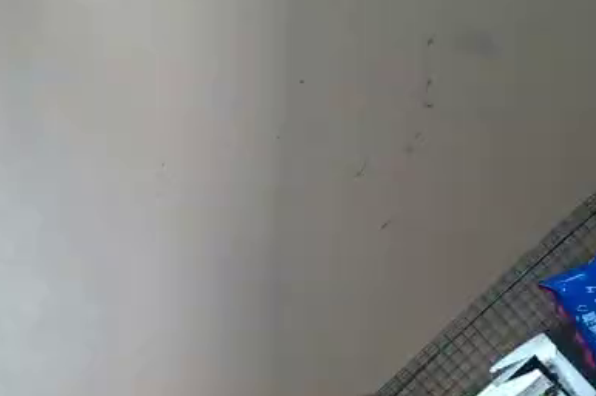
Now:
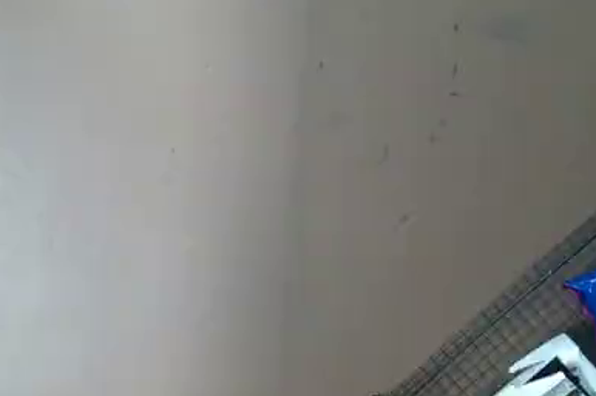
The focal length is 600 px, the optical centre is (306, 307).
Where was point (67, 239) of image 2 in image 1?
[61, 250]
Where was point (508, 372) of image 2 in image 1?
[490, 371]
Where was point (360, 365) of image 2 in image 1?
[346, 368]
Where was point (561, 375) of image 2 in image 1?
[538, 372]
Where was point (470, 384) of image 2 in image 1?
[453, 384]
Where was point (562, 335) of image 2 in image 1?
[541, 334]
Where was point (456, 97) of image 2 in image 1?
[431, 108]
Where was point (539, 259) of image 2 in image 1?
[516, 261]
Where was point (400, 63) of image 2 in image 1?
[376, 77]
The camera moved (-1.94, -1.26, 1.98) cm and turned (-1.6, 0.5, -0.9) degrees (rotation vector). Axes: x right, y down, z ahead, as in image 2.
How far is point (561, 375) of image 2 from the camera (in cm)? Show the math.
Same point in image 1: (538, 372)
Lens distortion: small
Corrected for the turn = (538, 372) rotated by (1.6, -0.5, 0.9) degrees = (530, 358)
Shift in x = 530 − 561 = -31 px
Pixels from centre = 530 − 306 = 224 px
Depth = (focal length × move right − pixels from centre × move ahead) ÷ shift = (600 × (-1.94) − 224 × 1.98) ÷ (-31) = (-1164 − 443.52) ÷ (-31) = -1607.52 ÷ (-31) = 51.9 cm
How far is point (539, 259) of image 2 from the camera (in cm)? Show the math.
Same point in image 1: (516, 261)
Lens distortion: small
Corrected for the turn = (516, 261) rotated by (1.6, -0.5, 0.9) degrees = (511, 248)
Shift in x = 511 − 539 = -28 px
Pixels from centre = 511 − 306 = 205 px
Depth = (focal length × move right − pixels from centre × move ahead) ÷ shift = (600 × (-1.94) − 205 × 1.98) ÷ (-28) = (-1164 − 405.9) ÷ (-28) = -1569.9 ÷ (-28) = 56.1 cm
